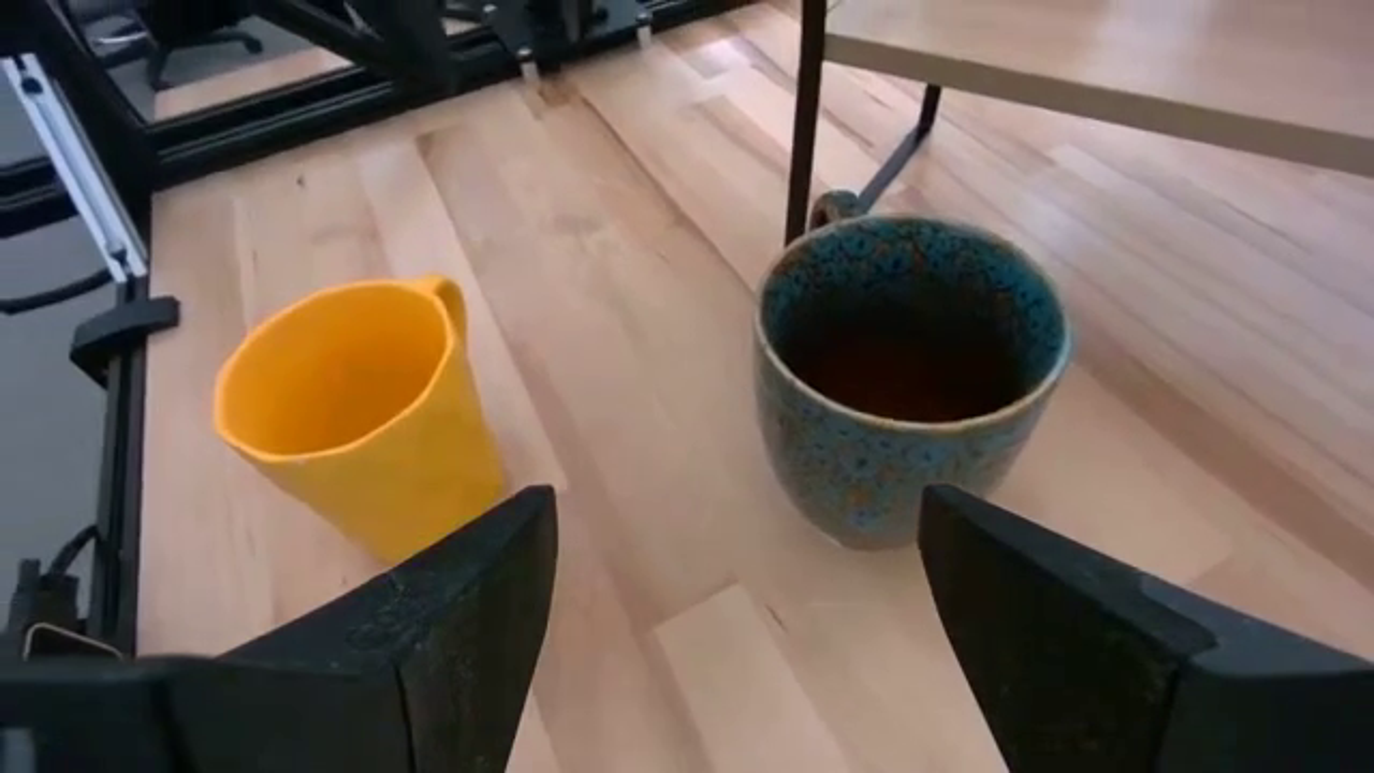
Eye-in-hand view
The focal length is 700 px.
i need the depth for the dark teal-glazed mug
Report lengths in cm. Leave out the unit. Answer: 28.8
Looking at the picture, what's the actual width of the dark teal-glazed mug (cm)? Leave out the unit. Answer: 9.9
